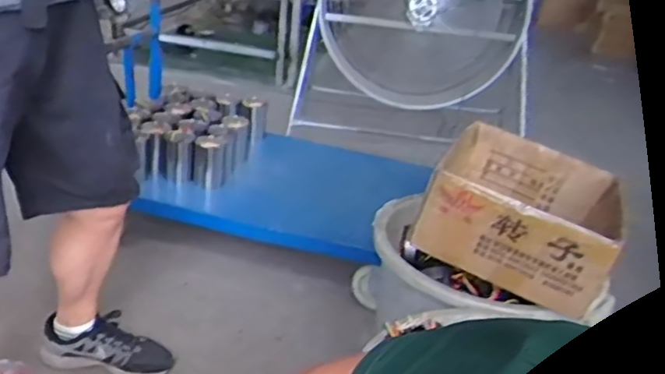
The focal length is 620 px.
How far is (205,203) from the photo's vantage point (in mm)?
1755

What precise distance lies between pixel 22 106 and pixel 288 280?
0.974 meters

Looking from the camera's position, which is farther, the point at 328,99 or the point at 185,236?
the point at 328,99

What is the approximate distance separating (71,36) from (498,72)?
194.9cm

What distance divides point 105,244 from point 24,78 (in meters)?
0.434

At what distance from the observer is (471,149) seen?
1.161 meters

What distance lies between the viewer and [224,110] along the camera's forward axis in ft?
6.346

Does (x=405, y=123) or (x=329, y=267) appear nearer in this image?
(x=329, y=267)

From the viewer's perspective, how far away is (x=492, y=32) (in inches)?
92.37

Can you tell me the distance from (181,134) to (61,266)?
62.9 cm

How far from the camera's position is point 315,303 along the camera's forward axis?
5.475 feet

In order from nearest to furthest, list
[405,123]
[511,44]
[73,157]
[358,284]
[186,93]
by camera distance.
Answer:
[73,157] → [358,284] → [186,93] → [511,44] → [405,123]

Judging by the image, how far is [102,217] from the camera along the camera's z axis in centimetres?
114.9

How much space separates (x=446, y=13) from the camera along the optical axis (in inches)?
91.40

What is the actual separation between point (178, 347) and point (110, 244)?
0.318m

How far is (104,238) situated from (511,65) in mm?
1835

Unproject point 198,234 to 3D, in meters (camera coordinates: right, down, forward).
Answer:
(-0.369, 0.130, 1.718)

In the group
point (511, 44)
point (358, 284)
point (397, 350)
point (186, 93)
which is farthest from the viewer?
point (511, 44)

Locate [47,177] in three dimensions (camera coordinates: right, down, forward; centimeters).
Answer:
(-45.7, -1.6, 99.8)

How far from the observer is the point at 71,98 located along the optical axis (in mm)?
955

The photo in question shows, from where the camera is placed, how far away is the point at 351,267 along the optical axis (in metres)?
1.693

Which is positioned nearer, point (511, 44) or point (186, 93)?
point (186, 93)

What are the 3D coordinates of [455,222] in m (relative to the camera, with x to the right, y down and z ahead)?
(0.183, 0.053, 0.927)
